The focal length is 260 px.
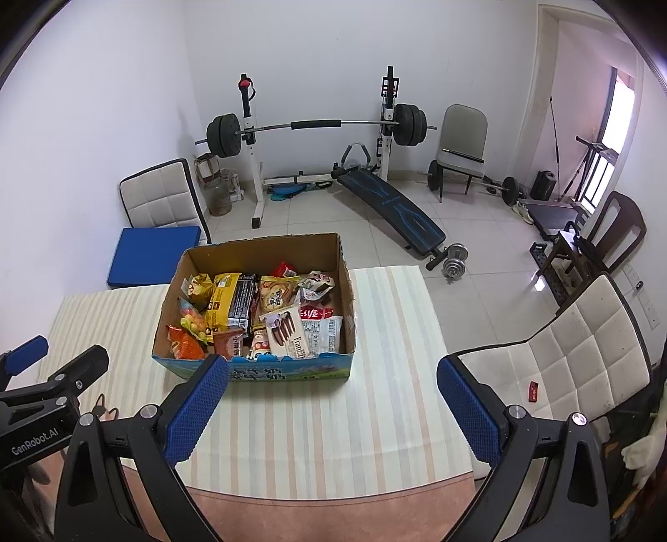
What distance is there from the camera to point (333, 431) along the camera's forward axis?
361 millimetres

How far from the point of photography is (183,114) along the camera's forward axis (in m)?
1.256

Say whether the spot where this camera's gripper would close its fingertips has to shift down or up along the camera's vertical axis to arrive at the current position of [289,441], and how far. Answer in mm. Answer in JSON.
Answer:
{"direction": "down", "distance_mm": 216}

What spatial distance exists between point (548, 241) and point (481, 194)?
77.8cm

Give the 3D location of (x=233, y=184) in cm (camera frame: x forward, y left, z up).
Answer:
(190.2, 81.1, 79.8)

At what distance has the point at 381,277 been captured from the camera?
0.565 meters

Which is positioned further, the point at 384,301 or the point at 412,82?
the point at 412,82

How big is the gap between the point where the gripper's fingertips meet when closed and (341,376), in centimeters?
30.8

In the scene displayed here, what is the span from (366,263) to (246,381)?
1.201m

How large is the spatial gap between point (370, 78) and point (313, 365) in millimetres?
1884

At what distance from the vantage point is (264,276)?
541 millimetres

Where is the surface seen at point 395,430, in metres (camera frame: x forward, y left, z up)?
(0.360, -0.102, -0.240)

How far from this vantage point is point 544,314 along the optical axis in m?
1.249

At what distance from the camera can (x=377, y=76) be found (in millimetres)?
1376

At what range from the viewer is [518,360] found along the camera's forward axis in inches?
26.95

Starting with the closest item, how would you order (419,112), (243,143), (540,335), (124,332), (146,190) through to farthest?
(124,332)
(540,335)
(146,190)
(419,112)
(243,143)

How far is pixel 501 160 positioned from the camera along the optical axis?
1.878 m

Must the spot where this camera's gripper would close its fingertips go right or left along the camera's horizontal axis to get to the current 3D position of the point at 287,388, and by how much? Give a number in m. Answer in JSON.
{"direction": "left", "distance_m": 0.077}

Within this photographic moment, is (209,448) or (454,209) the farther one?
(454,209)

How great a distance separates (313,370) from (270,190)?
192.8 centimetres

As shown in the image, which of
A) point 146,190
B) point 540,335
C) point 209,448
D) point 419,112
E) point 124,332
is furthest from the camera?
point 419,112

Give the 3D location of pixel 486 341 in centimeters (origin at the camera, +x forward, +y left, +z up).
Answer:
(117.5, -81.9, -31.9)

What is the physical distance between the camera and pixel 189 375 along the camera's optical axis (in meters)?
0.387

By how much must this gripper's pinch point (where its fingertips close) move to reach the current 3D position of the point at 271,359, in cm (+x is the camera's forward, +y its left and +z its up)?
(19.9, 8.2, -6.7)

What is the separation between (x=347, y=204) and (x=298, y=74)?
1072 millimetres

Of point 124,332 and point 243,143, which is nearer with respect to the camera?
point 124,332

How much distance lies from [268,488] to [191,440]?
349 millimetres
